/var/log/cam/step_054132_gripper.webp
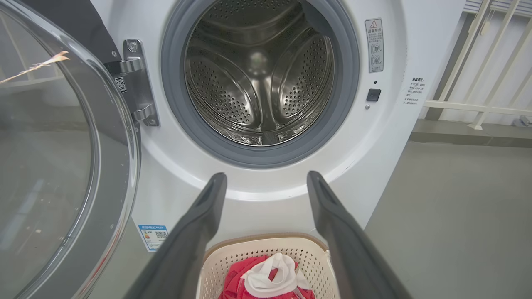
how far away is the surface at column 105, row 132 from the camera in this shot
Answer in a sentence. The camera sees the surface at column 105, row 132 at a depth of 226 millimetres.
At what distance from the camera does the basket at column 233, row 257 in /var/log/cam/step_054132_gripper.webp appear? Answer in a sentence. The distance between the lens and the basket at column 233, row 257 in /var/log/cam/step_054132_gripper.webp is 471 millimetres.
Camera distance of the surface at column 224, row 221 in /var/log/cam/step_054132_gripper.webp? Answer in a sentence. The estimated depth of the surface at column 224, row 221 in /var/log/cam/step_054132_gripper.webp from the camera is 488 millimetres.
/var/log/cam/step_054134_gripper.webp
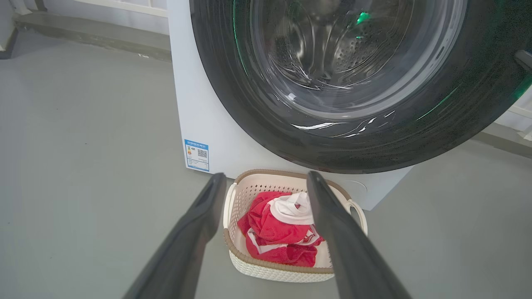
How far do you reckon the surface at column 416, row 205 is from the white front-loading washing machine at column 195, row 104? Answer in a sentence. The Euclidean distance from the surface at column 416, row 205 to the white front-loading washing machine at column 195, row 104 measures 787 millimetres.
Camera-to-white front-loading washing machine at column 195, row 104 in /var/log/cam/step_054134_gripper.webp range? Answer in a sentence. The white front-loading washing machine at column 195, row 104 in /var/log/cam/step_054134_gripper.webp sits 466 millimetres from the camera.
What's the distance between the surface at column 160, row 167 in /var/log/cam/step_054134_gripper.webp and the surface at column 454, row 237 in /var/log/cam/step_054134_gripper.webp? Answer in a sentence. Measured point to point, the surface at column 160, row 167 in /var/log/cam/step_054134_gripper.webp and the surface at column 454, row 237 in /var/log/cam/step_054134_gripper.webp are 961 millimetres apart.
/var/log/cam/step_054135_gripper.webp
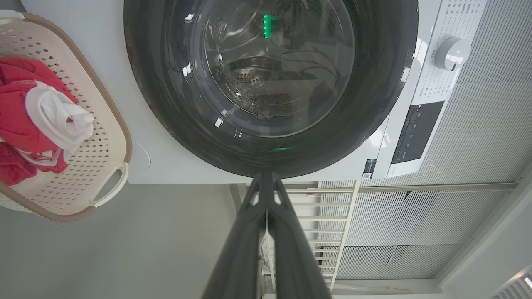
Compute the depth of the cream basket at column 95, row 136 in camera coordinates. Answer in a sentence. The cream basket at column 95, row 136 sits 426 millimetres from the camera.
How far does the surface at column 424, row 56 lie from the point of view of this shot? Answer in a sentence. Relative to the camera, the surface at column 424, row 56 sits at a depth of 358 millimetres.
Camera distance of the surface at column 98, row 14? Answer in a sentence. The camera depth at the surface at column 98, row 14 is 338 millimetres.
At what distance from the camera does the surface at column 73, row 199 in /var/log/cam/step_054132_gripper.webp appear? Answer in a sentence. Measured from the camera, the surface at column 73, row 199 in /var/log/cam/step_054132_gripper.webp is 229 millimetres away.
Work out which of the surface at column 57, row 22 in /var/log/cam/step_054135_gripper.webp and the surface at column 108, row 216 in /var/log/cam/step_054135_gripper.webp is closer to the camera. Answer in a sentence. The surface at column 57, row 22 in /var/log/cam/step_054135_gripper.webp and the surface at column 108, row 216 in /var/log/cam/step_054135_gripper.webp differ in depth, and the closer of them is the surface at column 57, row 22 in /var/log/cam/step_054135_gripper.webp.
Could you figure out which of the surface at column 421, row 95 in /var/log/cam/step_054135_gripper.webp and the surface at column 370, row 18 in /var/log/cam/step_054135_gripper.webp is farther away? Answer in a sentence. Of the pair the surface at column 421, row 95 in /var/log/cam/step_054135_gripper.webp and the surface at column 370, row 18 in /var/log/cam/step_054135_gripper.webp, the one farther out is the surface at column 421, row 95 in /var/log/cam/step_054135_gripper.webp.
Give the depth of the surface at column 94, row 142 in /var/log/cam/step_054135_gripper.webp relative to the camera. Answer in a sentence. The range from the camera to the surface at column 94, row 142 in /var/log/cam/step_054135_gripper.webp is 428 millimetres.
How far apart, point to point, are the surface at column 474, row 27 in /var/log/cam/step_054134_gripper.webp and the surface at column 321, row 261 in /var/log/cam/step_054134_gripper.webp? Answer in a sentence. The segment joining the surface at column 474, row 27 in /var/log/cam/step_054134_gripper.webp and the surface at column 321, row 261 in /var/log/cam/step_054134_gripper.webp has a length of 514 millimetres.
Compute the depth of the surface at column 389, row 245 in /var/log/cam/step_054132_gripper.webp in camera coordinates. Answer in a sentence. The photo places the surface at column 389, row 245 in /var/log/cam/step_054132_gripper.webp at a depth of 618 millimetres.
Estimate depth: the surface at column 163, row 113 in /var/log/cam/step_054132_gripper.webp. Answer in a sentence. Judging by eye, the surface at column 163, row 113 in /var/log/cam/step_054132_gripper.webp is 362 millimetres from the camera.
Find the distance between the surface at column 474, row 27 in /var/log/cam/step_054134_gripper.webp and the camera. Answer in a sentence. Relative to the camera, the surface at column 474, row 27 in /var/log/cam/step_054134_gripper.webp sits at a depth of 270 millimetres.
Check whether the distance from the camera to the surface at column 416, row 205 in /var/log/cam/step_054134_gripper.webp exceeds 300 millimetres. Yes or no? yes
